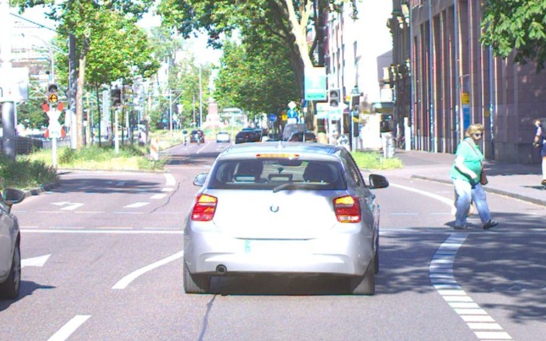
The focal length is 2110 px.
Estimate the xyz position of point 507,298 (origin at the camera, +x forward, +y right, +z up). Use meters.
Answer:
(19.50, 2.16, -1.18)

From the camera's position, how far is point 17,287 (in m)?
18.4

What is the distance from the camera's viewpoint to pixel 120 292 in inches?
773

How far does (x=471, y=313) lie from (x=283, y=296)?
235 centimetres

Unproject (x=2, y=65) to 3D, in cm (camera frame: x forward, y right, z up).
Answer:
(5854, -749, 289)

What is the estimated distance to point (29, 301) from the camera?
61.0 ft

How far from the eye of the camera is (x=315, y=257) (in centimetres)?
1901

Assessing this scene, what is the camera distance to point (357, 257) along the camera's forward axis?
18.7 metres

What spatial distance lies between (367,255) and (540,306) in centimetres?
159

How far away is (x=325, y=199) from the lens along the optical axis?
18.8m

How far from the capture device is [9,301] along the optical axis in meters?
18.5

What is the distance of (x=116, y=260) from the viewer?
23987 millimetres

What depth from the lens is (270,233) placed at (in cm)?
1879

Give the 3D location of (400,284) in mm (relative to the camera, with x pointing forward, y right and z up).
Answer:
(21127, 1277, -1132)
